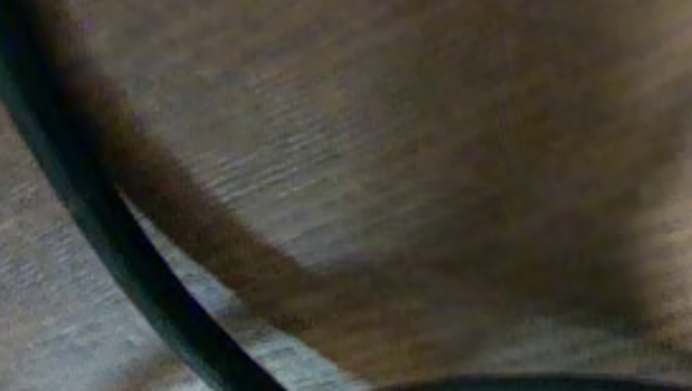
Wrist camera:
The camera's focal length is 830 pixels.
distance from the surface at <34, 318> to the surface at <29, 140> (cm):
3.0
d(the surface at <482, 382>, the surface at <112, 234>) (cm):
4.5
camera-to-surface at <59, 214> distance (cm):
10.7
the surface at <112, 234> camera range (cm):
9.9
